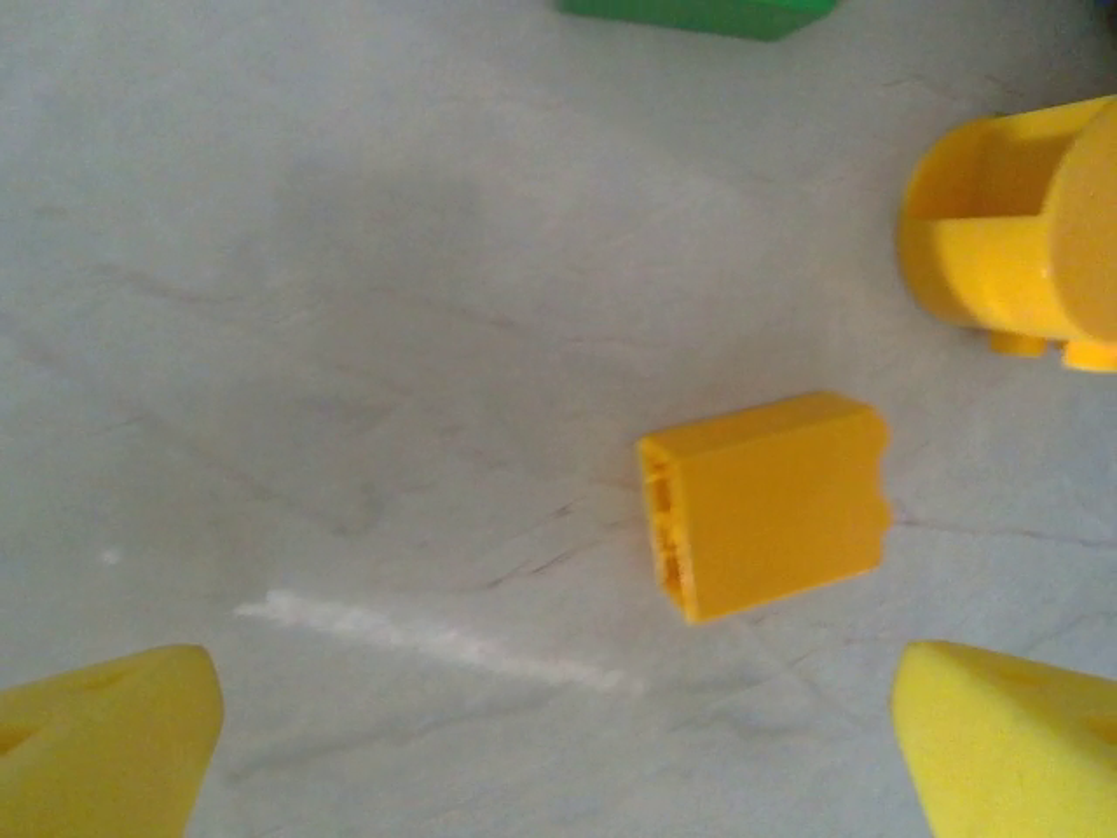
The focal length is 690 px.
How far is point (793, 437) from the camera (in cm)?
11.3
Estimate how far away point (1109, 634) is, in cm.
16.5
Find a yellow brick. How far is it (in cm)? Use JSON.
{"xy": [768, 508], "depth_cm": 11.6}
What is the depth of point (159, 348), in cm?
10.3
